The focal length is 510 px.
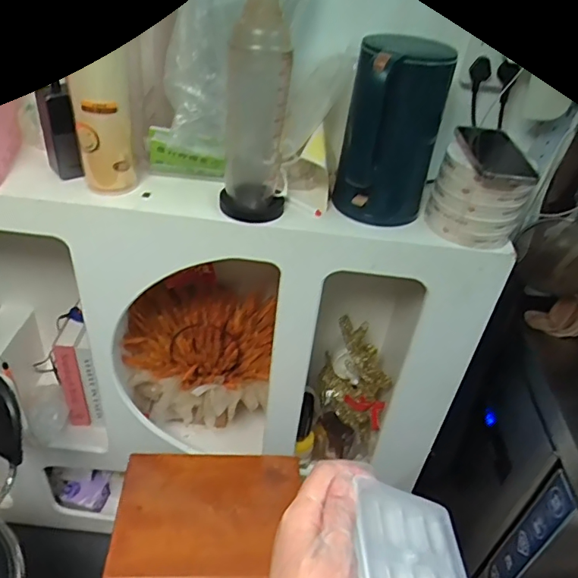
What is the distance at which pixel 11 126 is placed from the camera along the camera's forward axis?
869mm

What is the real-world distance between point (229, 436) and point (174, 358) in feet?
1.013

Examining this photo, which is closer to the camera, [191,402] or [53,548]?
[191,402]

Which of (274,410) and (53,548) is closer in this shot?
(274,410)

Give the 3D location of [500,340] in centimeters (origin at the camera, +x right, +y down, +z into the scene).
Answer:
(43.6, 10.6, 105.9)

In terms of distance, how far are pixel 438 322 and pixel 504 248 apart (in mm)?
173

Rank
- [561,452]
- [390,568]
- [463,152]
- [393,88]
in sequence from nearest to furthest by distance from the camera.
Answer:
1. [390,568]
2. [393,88]
3. [463,152]
4. [561,452]

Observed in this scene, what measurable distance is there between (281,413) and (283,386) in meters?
0.091

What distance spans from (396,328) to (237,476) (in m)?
0.477

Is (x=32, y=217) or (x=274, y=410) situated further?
(x=274, y=410)

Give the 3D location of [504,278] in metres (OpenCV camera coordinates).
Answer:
(0.331, -0.017, 0.788)

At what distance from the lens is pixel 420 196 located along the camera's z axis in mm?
861

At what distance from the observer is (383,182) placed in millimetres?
776

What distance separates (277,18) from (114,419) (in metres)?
0.830

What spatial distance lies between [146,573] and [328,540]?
609mm

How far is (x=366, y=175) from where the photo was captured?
0.706m

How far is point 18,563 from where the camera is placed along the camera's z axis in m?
0.865

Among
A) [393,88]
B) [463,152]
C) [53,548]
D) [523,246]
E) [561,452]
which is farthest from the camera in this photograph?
[53,548]

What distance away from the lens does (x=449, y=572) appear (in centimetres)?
41.4

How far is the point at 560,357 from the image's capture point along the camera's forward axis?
99.6cm

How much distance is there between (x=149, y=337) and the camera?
3.706ft

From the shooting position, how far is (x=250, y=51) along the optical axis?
2.154ft

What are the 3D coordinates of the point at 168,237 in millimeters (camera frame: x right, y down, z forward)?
(-197, -85, 836)
